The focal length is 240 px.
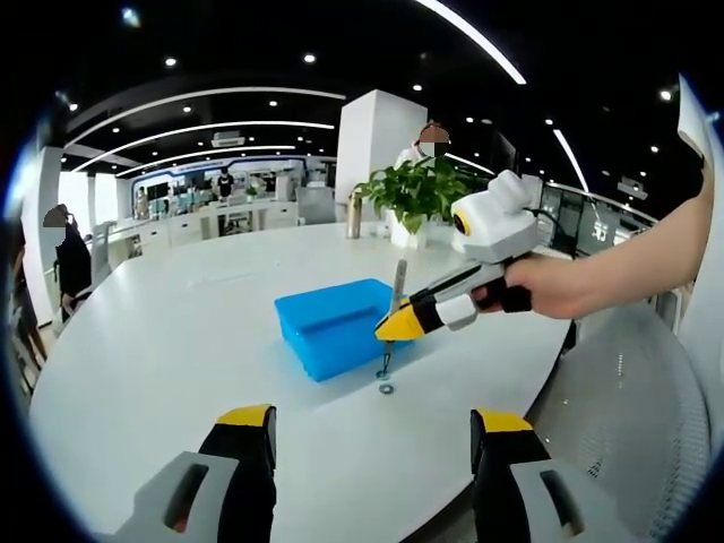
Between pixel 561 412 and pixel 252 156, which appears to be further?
pixel 252 156

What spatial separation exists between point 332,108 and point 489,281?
14.712 ft

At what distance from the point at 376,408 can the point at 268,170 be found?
17.532 feet

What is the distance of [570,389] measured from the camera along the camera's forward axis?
0.756 feet

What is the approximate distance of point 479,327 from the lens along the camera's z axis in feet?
1.245

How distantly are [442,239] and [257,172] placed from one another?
4.784 m

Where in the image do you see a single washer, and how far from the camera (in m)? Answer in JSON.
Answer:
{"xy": [387, 389], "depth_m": 0.249}

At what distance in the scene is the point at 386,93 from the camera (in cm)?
233.0

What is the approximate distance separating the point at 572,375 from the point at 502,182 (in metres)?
0.303

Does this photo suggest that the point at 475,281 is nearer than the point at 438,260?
Yes

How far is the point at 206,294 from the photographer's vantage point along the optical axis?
41.0 cm

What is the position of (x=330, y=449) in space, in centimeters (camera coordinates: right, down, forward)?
(-4.0, 13.7, 17.5)

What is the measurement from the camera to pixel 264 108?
2843 millimetres

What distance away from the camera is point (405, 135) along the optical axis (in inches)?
106.91

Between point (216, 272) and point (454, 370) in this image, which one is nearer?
point (454, 370)

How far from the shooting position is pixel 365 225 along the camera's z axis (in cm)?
119.7

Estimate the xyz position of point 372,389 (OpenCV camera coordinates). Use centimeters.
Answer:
(-0.4, 10.6, 24.8)

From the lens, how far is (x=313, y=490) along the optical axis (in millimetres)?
136

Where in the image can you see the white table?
(158, 341)
